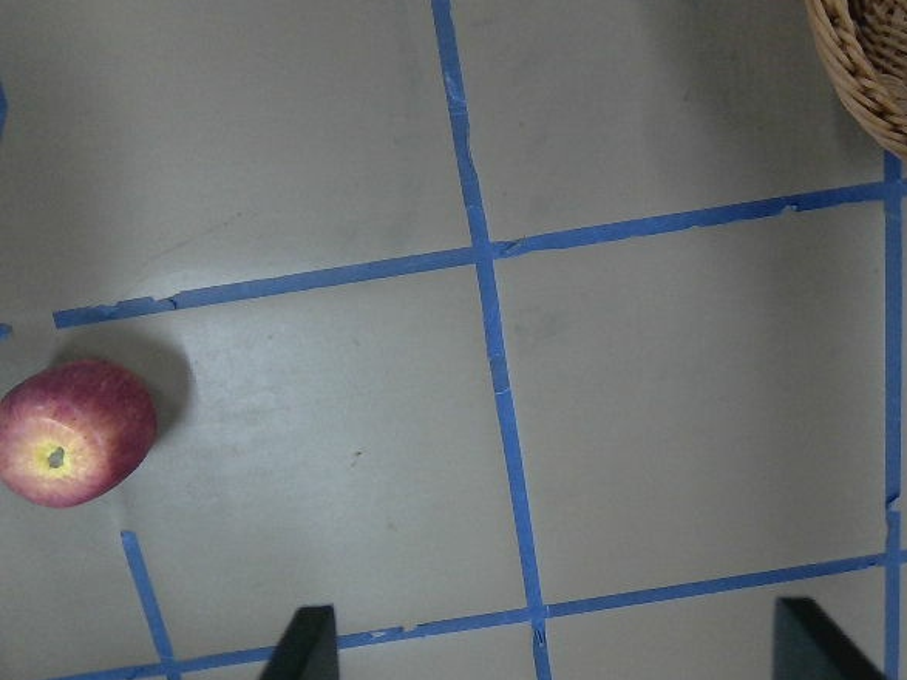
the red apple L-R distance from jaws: 22.6 cm left
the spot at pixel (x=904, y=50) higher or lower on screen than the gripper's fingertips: higher
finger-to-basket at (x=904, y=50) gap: 36.8 cm
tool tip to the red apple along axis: 20.5 cm
